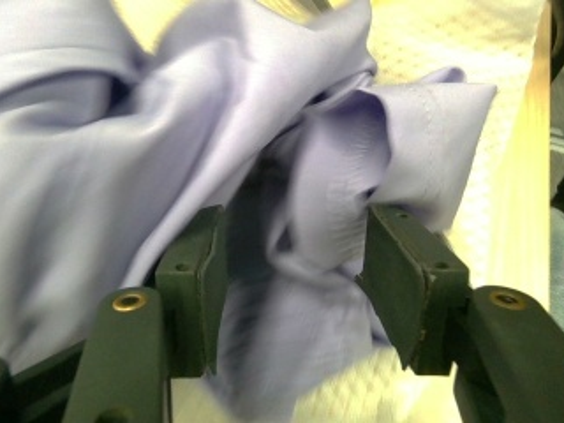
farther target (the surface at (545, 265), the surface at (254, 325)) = The surface at (545, 265)
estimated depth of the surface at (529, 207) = 21.4 centimetres
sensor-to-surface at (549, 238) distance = 20.5 centimetres
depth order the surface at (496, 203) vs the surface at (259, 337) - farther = The surface at (496, 203)
